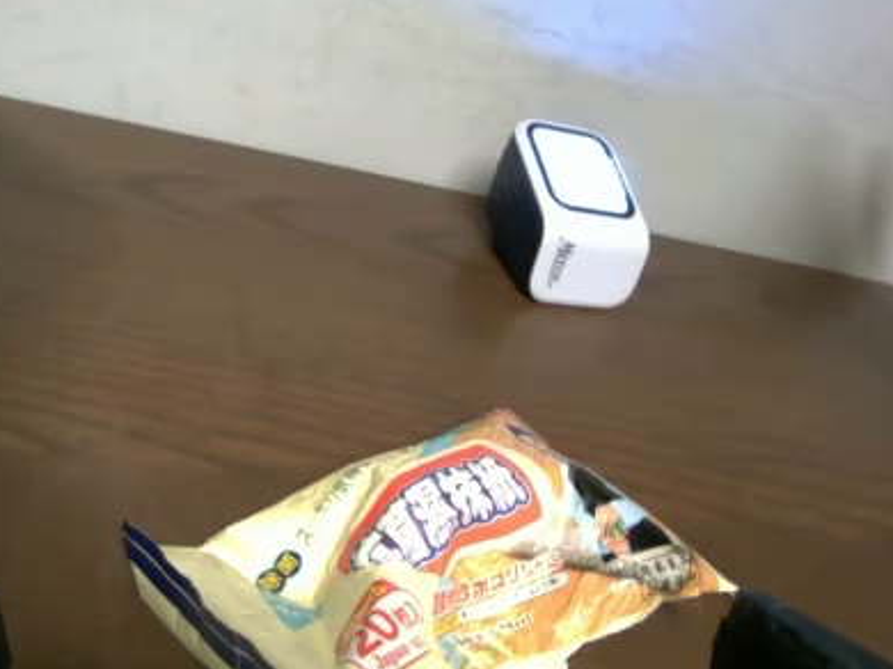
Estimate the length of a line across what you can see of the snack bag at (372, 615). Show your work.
True size ≈ 17.7 cm
Opposite edges: (208, 666), (663, 526)
Apparent size = sqrt((663 - 208)^2 + (666 - 526)^2) = 476 px
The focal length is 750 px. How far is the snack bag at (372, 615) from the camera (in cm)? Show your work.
Distance from the camera = focal length * true size / apparent size = 750 * 17.7 / 476 = 27.9 cm
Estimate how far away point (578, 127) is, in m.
0.607
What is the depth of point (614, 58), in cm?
57.5
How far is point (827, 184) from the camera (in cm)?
66.4
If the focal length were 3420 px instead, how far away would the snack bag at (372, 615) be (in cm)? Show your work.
Distance from the camera = focal length * true size / apparent size = 3420 * 17.7 / 476 = 127.2 cm
